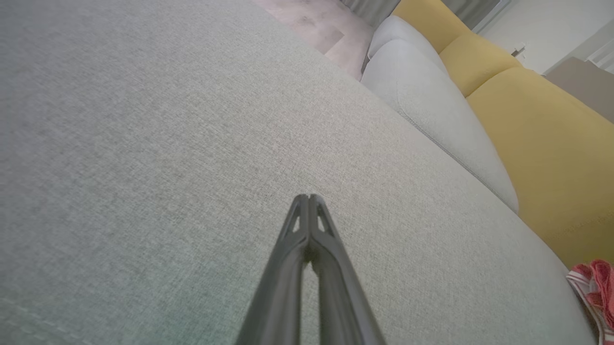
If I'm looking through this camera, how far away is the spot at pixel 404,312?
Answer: 6.9 in
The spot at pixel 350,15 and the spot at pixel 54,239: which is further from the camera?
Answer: the spot at pixel 350,15
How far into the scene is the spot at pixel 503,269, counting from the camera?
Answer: 11.0 in
